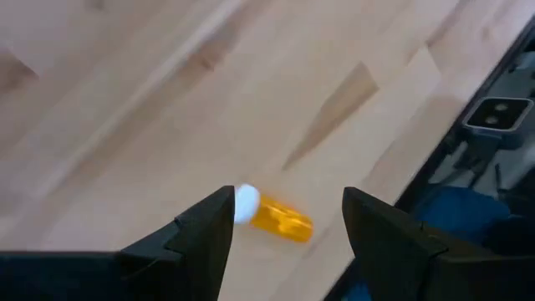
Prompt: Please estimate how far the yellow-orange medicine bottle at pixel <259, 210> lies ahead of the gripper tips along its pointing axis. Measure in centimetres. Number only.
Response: 6.9

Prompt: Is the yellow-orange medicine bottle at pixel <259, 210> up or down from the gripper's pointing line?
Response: down

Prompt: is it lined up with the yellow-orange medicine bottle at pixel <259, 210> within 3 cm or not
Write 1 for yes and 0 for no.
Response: 0

